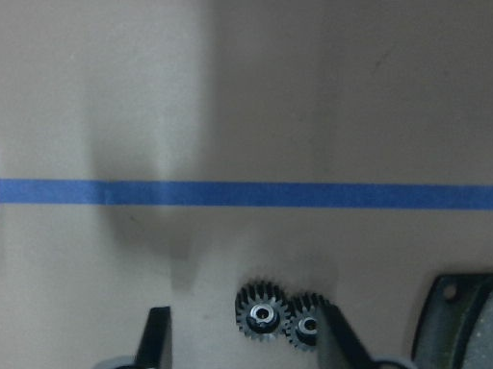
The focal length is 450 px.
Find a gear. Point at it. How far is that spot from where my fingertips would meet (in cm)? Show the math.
Where the fingertips would meet: at (243, 330), depth ~ 16.0 cm
Gear: at (262, 313), depth ~ 18.2 cm
Ahead = object depth - fingertip depth = 18.2 - 16.0 = 2.2 cm
Right of the fingertips ~ 0.9 cm
Down from the fingertips ~ 0.1 cm
Straight-line distance = sqrt(ahead**2 + right**2 + down**2) = sqrt(2.2**2 + 0.9**2 + 0.1**2) = 2.4 cm
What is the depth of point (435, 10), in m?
0.15
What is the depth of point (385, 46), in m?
0.16
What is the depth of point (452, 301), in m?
0.18
